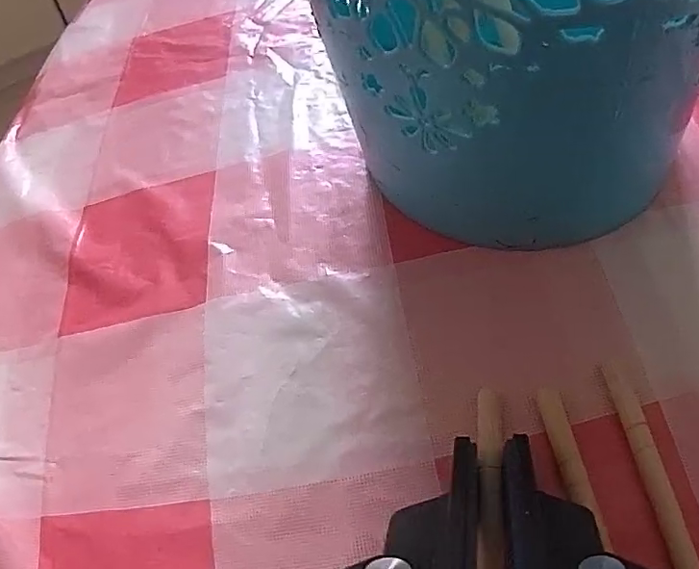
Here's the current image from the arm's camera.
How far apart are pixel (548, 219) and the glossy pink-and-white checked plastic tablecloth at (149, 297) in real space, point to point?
0.118 m
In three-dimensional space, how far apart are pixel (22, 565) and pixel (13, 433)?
0.041 m
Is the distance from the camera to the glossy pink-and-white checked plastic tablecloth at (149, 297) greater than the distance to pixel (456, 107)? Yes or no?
yes
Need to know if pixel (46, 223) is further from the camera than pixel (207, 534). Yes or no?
yes
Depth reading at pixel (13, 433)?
0.157 m
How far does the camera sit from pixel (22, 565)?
0.132 m
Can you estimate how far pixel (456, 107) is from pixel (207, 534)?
0.112 m
